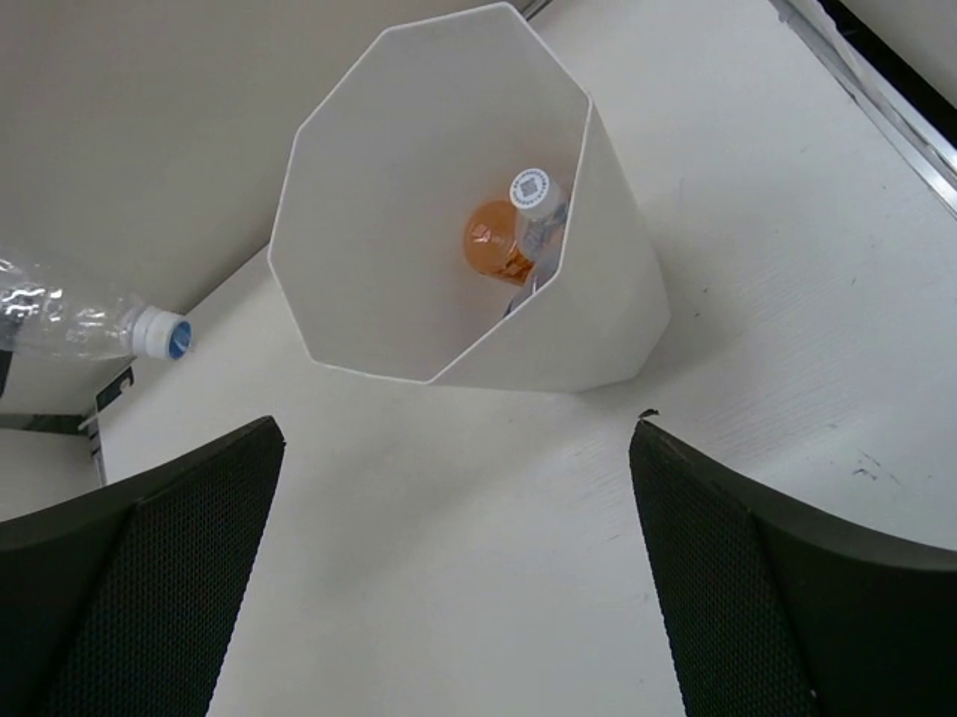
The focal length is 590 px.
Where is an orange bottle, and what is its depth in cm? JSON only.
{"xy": [489, 245], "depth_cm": 49.3}
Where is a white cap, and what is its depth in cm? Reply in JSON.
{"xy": [536, 194], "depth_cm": 38.7}
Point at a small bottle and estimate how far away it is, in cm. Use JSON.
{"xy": [62, 312], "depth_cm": 30.8}
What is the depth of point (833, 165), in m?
0.48
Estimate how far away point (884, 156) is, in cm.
46.0
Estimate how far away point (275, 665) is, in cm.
70.2
